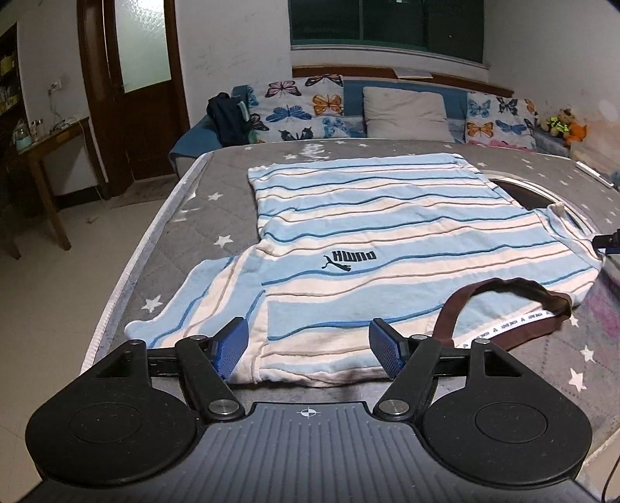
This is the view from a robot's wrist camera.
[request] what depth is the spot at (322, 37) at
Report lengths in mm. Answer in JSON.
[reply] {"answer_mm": 2088}
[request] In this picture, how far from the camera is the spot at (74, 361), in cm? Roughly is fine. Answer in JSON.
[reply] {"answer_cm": 92}
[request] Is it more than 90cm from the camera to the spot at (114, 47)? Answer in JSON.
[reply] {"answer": true}
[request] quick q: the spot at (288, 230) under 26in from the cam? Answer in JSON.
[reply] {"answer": true}
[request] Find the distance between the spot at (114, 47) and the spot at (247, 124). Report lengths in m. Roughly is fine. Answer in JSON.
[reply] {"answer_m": 1.80}
